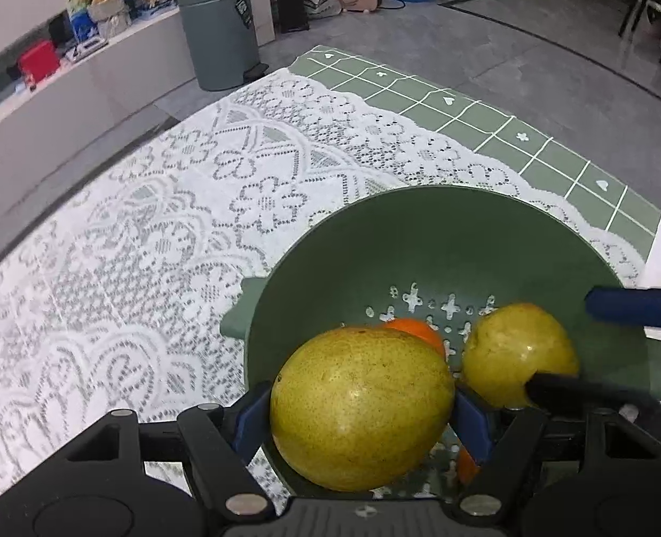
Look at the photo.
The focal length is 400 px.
Is the spot at x=386, y=5 located more distant from the camera compared to the large yellow-green pear at x=361, y=407?
A. No
B. Yes

B. Yes

Let me check the distance from the spot at x=492, y=10 to the large yellow-green pear at x=361, y=407.
A. 150 centimeters
B. 91 centimeters
C. 247 centimeters
D. 406 centimeters

C. 247 centimeters

Check whether the distance from the camera to the spot at x=544, y=364 exceeds 10 centimeters.
A. Yes
B. No

A. Yes

Who's farther from the camera here, the green colander bowl at x=470, y=237 or the spot at x=492, y=10?
A. the green colander bowl at x=470, y=237
B. the spot at x=492, y=10

B. the spot at x=492, y=10

